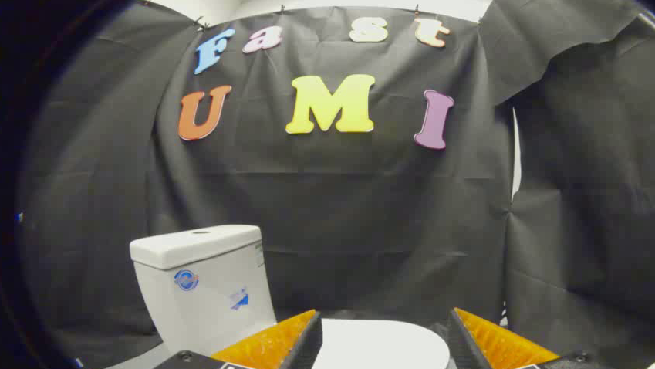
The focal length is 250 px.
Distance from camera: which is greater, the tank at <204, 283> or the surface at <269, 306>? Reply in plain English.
The surface at <269, 306>, I'd say.
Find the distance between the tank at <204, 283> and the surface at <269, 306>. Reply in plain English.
26.8cm
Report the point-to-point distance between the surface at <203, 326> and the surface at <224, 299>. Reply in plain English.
About 10.1cm.
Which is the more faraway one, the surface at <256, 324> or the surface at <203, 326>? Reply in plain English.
Probably the surface at <256, 324>.
